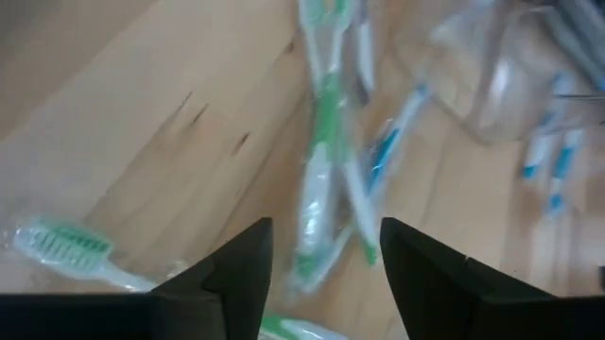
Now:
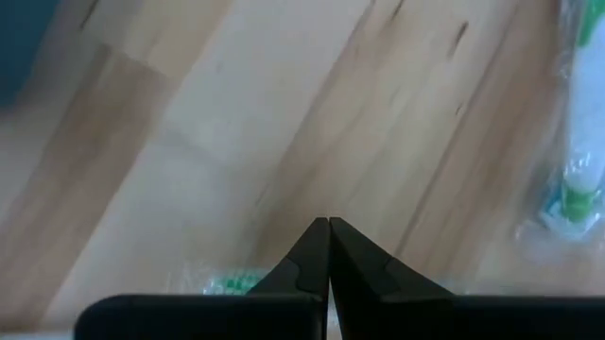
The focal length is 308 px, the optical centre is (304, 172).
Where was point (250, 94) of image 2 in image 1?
[55, 171]
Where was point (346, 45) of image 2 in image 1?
[150, 140]
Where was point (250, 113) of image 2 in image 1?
[52, 187]
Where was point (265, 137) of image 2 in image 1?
[63, 208]
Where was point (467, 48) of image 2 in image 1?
[246, 151]
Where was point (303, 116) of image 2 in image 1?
[104, 192]
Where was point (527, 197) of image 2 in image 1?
[286, 259]
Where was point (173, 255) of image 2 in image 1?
out of view
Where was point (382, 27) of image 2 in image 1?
[182, 130]
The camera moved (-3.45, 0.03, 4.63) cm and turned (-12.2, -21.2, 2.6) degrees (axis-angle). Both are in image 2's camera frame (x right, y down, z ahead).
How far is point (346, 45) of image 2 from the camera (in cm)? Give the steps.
Match in image 1: (150, 140)
Lens distortion: small
Corrected for the turn = (150, 140) rotated by (12.2, 21.2, -2.6) degrees = (269, 82)
Shift in x = 269 − 346 = -77 px
Pixels from centre = 269 − 304 = -35 px
Depth = (focal length × move right − pixels from centre × move ahead) / shift = (308 × (-3.45) − (-35) × 4.63) / (-77) = (-1062.6 − (-162.05)) / (-77) = -900.55 / (-77) = 11.7 cm
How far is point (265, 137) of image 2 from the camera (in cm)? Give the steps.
Match in image 1: (63, 208)
Lens distortion: small
Corrected for the turn = (63, 208) rotated by (12.2, 21.2, -2.6) degrees = (212, 148)
Shift in x = 212 − 265 = -53 px
Pixels from centre = 212 − 304 = -92 px
Depth = (focal length × move right − pixels from centre × move ahead) / shift = (308 × (-3.45) − (-92) × 4.63) / (-53) = (-1062.6 − (-425.96)) / (-53) = -636.64 / (-53) = 12.0 cm
